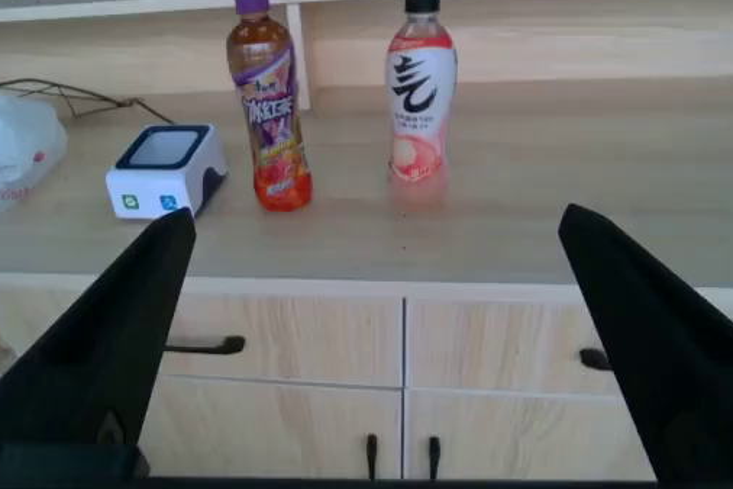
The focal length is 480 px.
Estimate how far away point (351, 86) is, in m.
0.80
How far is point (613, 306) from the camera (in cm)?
9.9
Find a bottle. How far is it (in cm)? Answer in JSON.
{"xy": [258, 44], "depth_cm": 41.5}
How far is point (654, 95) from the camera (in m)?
0.68
